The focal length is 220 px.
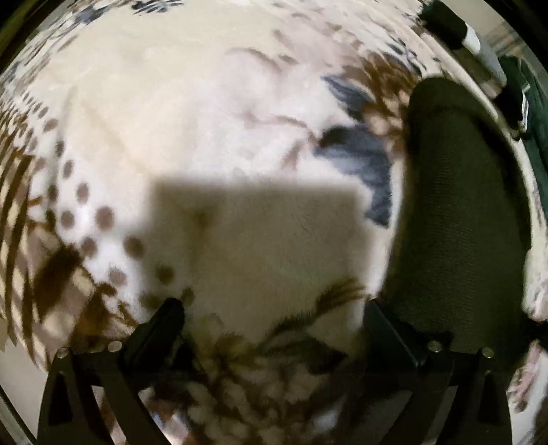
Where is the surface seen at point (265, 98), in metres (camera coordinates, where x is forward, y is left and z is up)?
(0.127, 0.006, 0.081)

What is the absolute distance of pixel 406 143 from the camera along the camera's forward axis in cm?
14.9

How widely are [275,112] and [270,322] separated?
0.129m

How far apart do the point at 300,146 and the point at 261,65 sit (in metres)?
0.070

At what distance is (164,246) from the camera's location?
11.1 cm

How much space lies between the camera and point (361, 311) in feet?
0.436

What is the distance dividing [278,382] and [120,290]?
11.5 centimetres

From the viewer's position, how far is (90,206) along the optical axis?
0.326 ft

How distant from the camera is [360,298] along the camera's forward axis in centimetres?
13.4

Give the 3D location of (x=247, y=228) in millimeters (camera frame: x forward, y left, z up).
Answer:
(120, 15, -3)

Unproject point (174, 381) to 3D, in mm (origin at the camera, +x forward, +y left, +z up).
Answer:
(102, 64, -100)

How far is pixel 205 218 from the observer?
0.381 ft

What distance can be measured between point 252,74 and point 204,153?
0.220ft

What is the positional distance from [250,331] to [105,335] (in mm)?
96

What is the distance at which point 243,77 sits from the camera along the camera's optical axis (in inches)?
4.88

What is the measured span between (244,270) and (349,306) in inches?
2.90

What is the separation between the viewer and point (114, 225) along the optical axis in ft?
0.342

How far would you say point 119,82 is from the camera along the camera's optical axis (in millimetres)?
106
